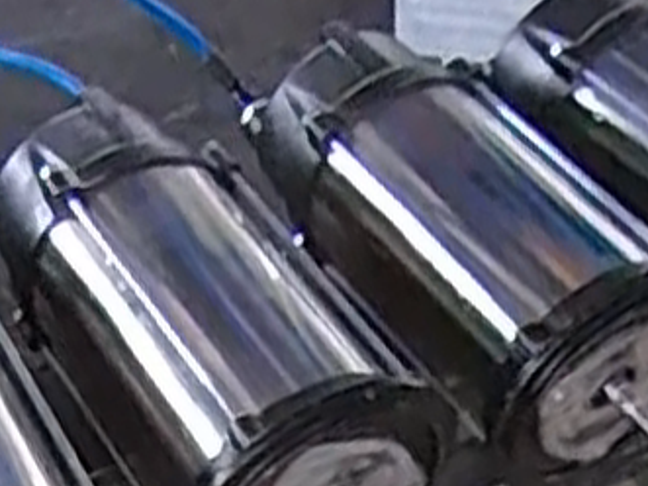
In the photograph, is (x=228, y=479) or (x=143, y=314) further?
(x=143, y=314)

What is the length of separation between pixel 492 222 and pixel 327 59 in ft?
0.460

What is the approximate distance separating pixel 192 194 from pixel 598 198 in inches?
10.94

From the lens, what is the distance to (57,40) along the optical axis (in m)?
0.988

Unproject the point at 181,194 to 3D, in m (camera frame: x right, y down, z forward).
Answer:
(-0.074, -0.025, 0.726)

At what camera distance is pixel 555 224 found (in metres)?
0.878

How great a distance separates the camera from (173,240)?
0.734 m

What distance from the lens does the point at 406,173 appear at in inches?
31.75

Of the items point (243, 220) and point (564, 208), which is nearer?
point (243, 220)

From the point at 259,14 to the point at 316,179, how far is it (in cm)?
29.5

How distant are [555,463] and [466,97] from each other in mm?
209

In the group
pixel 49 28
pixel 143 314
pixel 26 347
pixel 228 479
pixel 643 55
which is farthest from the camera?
pixel 49 28

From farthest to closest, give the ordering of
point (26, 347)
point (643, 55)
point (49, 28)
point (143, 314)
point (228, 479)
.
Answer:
point (49, 28), point (643, 55), point (26, 347), point (143, 314), point (228, 479)

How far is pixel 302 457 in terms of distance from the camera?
58.9 cm

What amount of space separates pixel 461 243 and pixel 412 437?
0.824ft

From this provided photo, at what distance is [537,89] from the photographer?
2.866 feet

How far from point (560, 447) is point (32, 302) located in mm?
279

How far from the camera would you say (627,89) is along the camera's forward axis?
0.847 metres

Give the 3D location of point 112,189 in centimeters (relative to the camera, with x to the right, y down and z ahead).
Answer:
(-10.5, -2.7, 69.5)

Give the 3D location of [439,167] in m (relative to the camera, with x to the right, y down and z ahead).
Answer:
(0.065, -0.043, 0.817)

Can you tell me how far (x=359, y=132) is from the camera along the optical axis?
2.512 ft

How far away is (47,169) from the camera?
0.690 m
